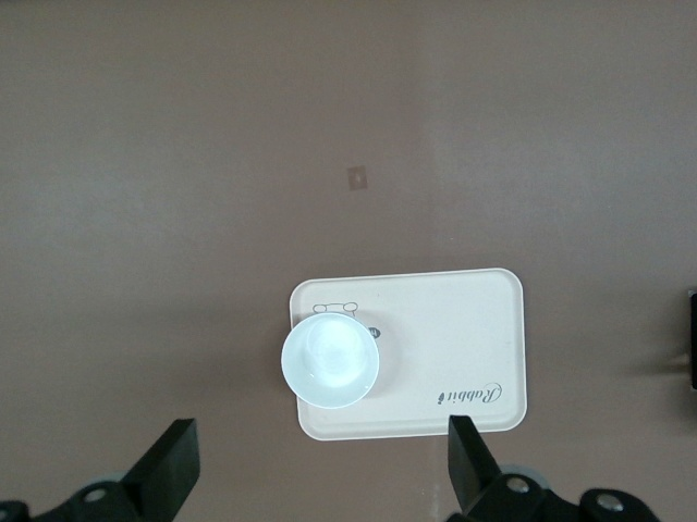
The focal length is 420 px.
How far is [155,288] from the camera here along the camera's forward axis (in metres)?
0.572

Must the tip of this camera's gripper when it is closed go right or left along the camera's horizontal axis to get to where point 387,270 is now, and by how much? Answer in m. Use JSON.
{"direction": "right", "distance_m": 0.057}

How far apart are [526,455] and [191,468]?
554 millimetres

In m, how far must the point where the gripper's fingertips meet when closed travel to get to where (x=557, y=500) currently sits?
0.085

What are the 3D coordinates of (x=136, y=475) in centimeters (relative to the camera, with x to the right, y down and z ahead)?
(-5.9, 5.8, 11.5)

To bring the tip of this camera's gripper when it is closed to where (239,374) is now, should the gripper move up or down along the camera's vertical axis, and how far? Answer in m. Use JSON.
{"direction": "down", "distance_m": 0.087}

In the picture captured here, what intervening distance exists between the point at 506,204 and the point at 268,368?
1.266 feet

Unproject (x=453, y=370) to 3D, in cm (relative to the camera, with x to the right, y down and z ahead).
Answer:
(13.7, 14.1, 56.6)

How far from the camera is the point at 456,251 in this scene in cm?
55.7

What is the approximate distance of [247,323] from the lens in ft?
1.875

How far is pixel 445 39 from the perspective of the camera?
1.767 feet

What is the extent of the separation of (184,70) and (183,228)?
0.684ft

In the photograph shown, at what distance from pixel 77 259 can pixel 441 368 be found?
1.694 ft

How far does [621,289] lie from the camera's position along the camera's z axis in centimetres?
55.5

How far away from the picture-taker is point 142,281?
57.2 cm

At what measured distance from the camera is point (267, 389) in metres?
0.577

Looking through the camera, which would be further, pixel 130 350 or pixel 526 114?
pixel 130 350

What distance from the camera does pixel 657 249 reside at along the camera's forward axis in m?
0.550

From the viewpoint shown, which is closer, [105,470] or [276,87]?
[276,87]

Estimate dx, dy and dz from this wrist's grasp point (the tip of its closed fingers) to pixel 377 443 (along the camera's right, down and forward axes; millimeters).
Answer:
(45, 182, 414)

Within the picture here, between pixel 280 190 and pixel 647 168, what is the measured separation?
47.9 centimetres

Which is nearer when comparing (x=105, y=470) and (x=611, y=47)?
(x=611, y=47)

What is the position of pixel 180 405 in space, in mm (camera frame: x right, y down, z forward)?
(-238, 193, 582)

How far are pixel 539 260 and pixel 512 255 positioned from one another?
3.7 centimetres

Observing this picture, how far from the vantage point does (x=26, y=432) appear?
59.1 centimetres
